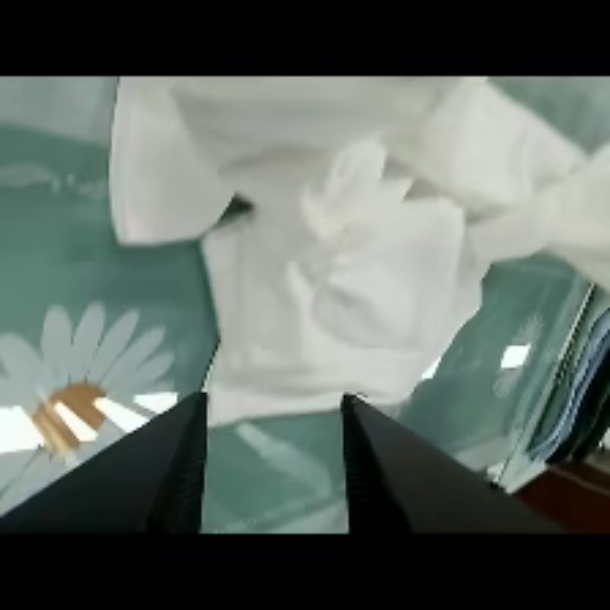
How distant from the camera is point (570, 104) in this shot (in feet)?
1.96

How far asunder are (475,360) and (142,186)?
470 mm

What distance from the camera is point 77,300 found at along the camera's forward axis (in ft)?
0.91

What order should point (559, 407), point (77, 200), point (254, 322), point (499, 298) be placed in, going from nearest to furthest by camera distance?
point (77, 200) → point (254, 322) → point (499, 298) → point (559, 407)

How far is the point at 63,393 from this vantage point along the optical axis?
291 millimetres

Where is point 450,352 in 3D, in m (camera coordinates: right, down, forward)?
(0.154, 0.034, 0.608)

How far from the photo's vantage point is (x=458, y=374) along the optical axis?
25.37 inches

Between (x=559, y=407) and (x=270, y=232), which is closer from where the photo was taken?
(x=270, y=232)

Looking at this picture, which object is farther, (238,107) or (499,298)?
(499,298)

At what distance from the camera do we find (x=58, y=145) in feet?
0.81

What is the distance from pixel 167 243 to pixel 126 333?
0.05 m

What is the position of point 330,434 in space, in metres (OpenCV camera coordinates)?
(0.035, 0.090, 0.494)

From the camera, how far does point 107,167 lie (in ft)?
0.88

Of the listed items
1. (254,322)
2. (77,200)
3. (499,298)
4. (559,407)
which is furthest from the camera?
(559,407)

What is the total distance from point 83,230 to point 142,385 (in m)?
0.09

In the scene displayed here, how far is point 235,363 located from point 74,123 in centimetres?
16.0

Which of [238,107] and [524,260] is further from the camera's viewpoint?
[524,260]

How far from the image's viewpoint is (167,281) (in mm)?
313

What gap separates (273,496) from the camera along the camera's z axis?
0.46 meters

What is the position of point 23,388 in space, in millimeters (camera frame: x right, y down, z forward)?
(-109, 30, 274)

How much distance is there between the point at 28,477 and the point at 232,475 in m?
0.15

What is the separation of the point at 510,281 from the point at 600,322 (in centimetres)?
41.9

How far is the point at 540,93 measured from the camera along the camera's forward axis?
54.5 centimetres
